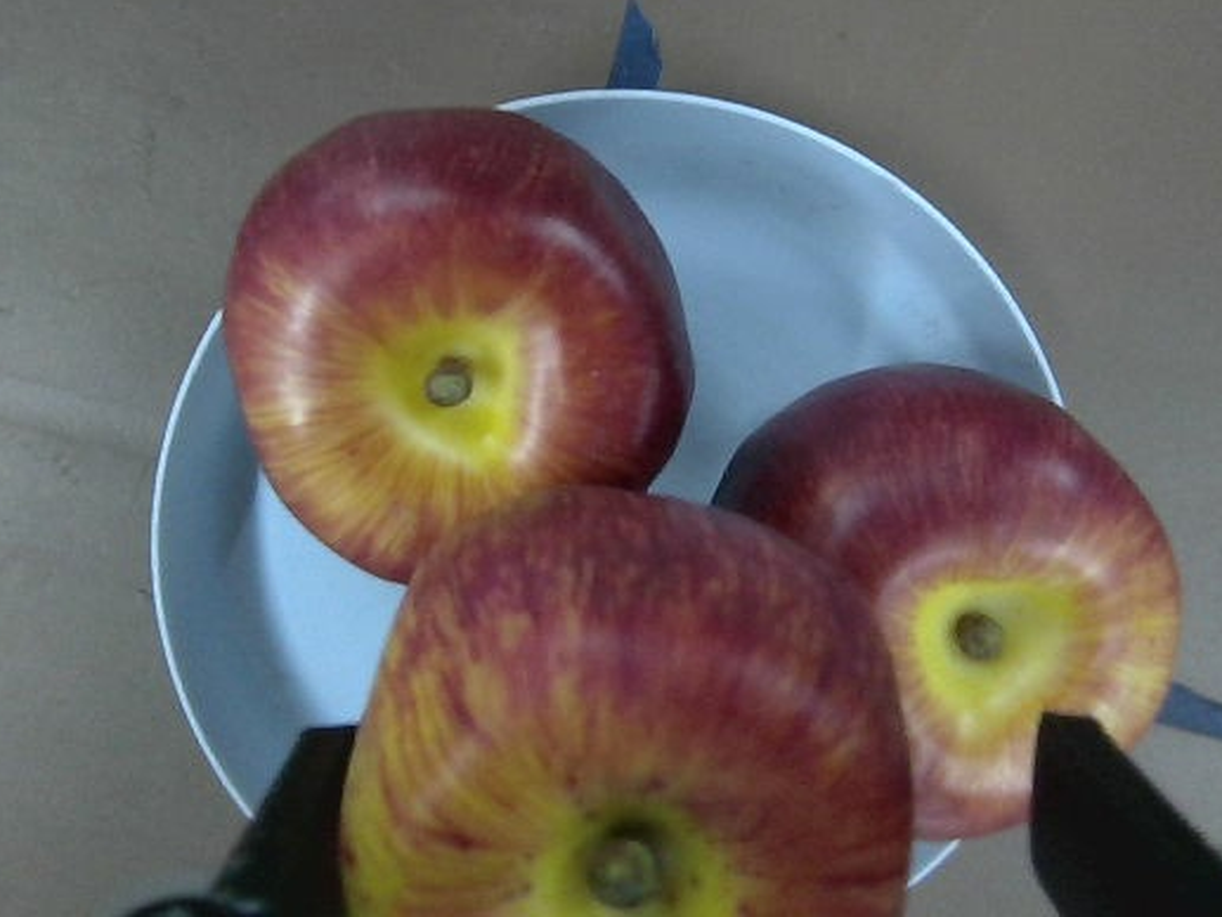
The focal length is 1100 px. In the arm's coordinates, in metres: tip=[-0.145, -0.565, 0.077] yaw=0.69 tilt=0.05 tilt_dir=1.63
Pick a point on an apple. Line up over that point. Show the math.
Apple: at (455, 313)
Going straight down, the gripper lands at: (658, 596)
Gap right in the picture ≈ -0.032 m
Gap up in the picture ≈ 0.064 m
Picture right, in the arm's axes = (cos(yaw), sin(yaw)) = (cos(0.69), sin(0.69)) = (0.771, 0.637)
Picture up, in the arm's axes = (-sin(yaw), cos(yaw)) = (-0.637, 0.771)
Move = gap right · picture right + gap up · picture up = -0.032 · (0.771, 0.637) + 0.064 · (-0.637, 0.771) = (-0.065, 0.029) m
Target = tip + move = (-0.145, -0.565) + (-0.065, 0.029) = (-0.210, -0.536) m
Distance to move = √((-0.065)² + 0.029²) = 0.071 m
Lined up before moving (within 0.02 m)? 0.071 ≥ 0.02, so no
